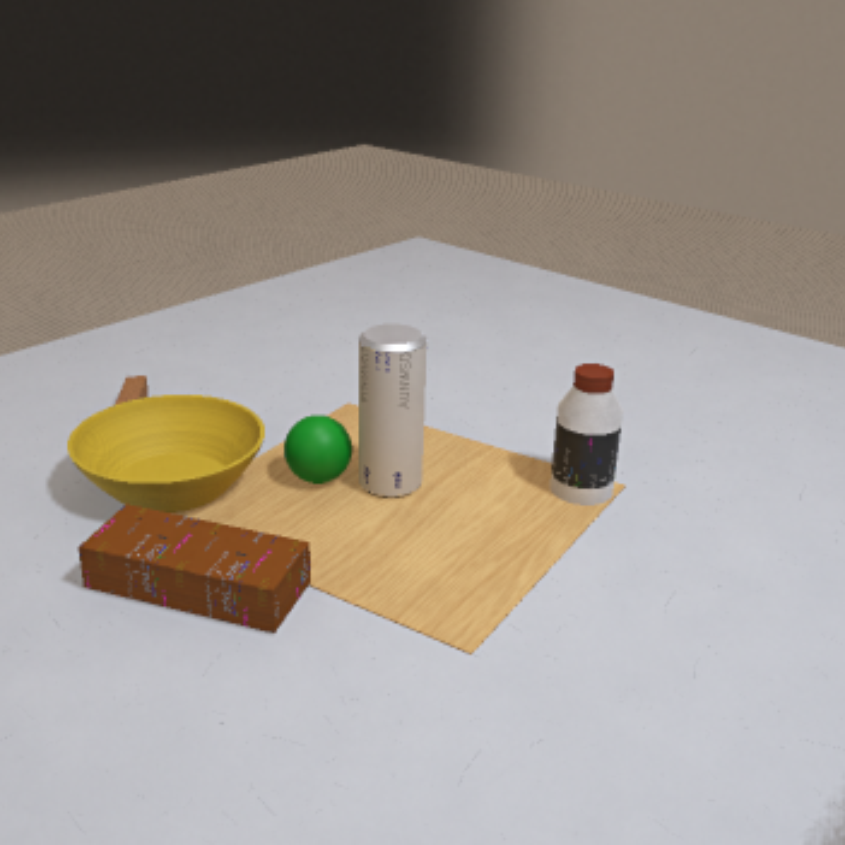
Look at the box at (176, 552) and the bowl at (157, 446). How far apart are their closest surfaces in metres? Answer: ~0.016 meters
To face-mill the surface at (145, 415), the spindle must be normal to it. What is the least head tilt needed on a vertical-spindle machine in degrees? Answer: ~59°
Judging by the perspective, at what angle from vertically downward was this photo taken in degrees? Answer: ~64°
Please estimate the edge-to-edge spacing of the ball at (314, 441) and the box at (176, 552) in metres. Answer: ~0.112 meters
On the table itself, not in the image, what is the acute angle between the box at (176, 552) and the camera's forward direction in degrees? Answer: ~74°
